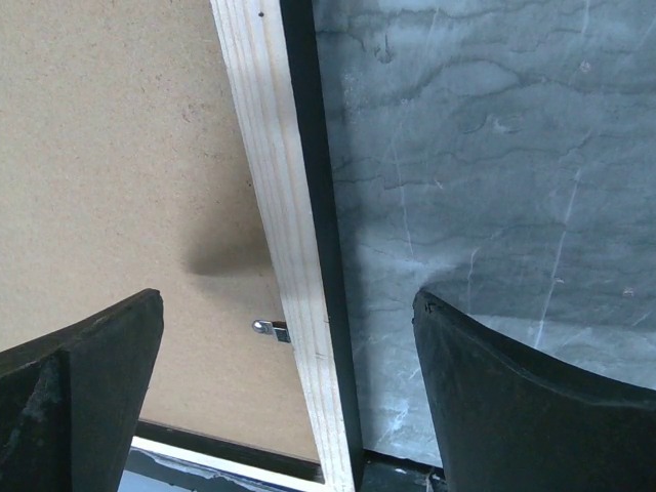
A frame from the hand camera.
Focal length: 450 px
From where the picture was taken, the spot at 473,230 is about 13.1 cm away.
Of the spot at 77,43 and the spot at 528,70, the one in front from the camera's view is the spot at 528,70.
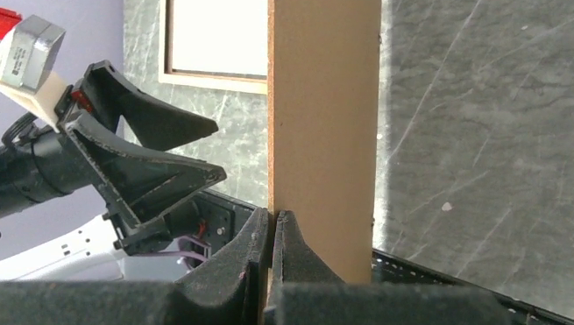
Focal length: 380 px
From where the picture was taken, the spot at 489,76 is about 35.7 cm away.
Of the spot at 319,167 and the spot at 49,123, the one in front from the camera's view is the spot at 319,167.
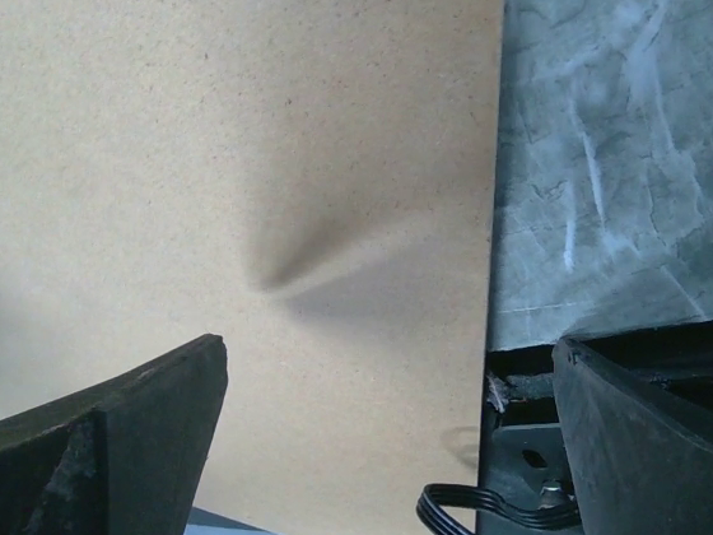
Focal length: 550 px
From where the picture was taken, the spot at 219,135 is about 13.4 cm away.
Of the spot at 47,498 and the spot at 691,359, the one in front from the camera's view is the spot at 47,498.
